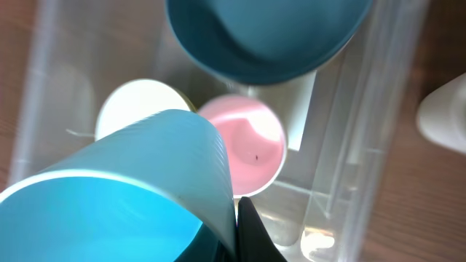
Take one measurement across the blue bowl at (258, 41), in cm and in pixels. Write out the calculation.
Real span: about 13.4 cm
Edges: (180, 42), (346, 42)
Span in the image = 346 - 180 = 166 px
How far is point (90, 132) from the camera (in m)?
0.354
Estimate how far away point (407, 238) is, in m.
0.233
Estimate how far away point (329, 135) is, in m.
0.254
